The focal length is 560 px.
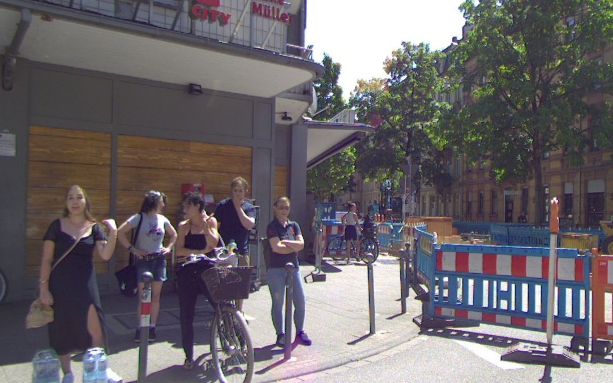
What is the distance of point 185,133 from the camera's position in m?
9.70

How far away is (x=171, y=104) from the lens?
960 cm

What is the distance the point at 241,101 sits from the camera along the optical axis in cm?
1023

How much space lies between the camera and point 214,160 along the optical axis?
9971mm

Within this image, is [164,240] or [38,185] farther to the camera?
[38,185]

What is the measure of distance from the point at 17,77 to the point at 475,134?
27704 mm

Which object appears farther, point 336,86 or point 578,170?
point 336,86

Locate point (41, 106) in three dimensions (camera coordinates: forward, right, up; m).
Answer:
(8.47, -3.81, 1.17)

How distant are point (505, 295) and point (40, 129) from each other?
7886 mm

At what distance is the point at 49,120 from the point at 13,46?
1059mm

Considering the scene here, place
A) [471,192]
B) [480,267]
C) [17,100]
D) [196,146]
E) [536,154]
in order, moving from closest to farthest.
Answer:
[480,267]
[17,100]
[196,146]
[536,154]
[471,192]

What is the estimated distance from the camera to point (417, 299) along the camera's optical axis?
8502mm

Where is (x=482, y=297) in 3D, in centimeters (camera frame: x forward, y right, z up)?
(966, 314, -181)

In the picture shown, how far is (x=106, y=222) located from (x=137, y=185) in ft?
14.4

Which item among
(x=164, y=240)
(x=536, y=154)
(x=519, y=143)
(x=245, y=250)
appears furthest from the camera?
(x=536, y=154)

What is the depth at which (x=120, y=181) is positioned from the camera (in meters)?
9.15

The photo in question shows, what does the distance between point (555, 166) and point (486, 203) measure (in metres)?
11.7

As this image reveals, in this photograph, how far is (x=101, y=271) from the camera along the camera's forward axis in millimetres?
4850

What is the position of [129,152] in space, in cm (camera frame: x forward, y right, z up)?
(923, -280, 59)

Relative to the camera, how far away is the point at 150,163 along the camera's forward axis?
940 centimetres

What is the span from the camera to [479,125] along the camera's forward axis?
3164 cm

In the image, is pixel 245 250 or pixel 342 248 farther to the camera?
pixel 342 248

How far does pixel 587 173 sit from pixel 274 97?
29853 mm
